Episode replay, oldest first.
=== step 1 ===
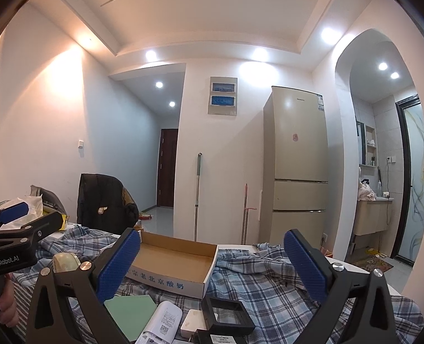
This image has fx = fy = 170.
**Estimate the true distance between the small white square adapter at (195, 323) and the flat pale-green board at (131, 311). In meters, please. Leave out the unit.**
0.09

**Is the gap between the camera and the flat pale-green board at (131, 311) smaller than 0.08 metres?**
No

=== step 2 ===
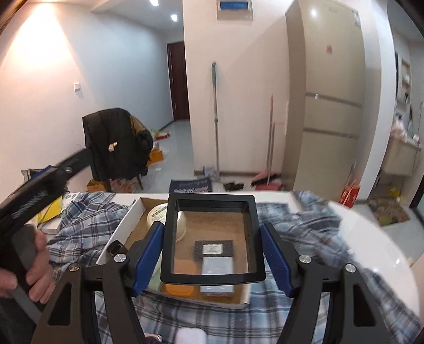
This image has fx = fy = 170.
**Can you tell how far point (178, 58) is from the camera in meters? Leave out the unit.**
3.48

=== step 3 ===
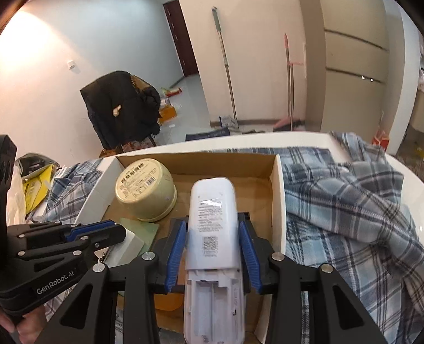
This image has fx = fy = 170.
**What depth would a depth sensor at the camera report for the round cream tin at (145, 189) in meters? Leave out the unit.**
0.17

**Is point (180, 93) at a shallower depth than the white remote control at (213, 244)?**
No

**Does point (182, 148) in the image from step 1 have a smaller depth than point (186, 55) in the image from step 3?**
Yes

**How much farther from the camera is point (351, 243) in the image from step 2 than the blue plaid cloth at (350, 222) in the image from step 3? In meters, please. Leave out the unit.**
0.12

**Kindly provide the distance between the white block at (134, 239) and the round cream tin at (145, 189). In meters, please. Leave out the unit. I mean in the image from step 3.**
0.05

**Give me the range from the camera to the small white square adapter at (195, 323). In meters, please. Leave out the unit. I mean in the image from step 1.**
0.17

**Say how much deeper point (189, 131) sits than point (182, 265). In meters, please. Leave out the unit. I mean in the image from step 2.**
3.36

